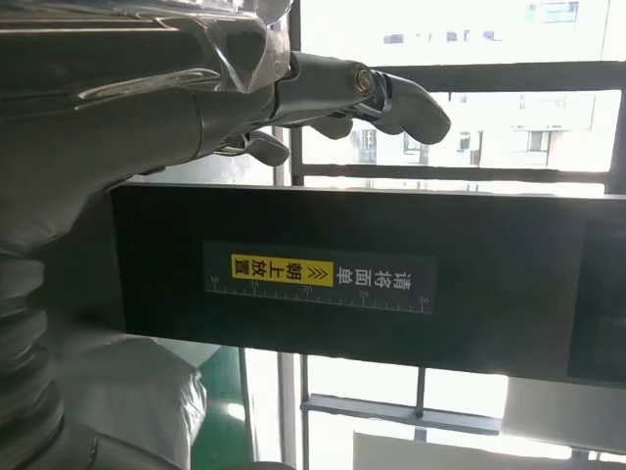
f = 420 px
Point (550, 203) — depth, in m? roughly 0.298 meters
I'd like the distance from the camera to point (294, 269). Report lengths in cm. roughly 36.3 centimeters
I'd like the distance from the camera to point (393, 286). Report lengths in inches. roughly 13.4 inches
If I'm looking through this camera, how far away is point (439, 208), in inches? roughly 12.6 inches
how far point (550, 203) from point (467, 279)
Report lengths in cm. roughly 8.3 centimeters
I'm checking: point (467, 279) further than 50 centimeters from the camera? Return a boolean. false
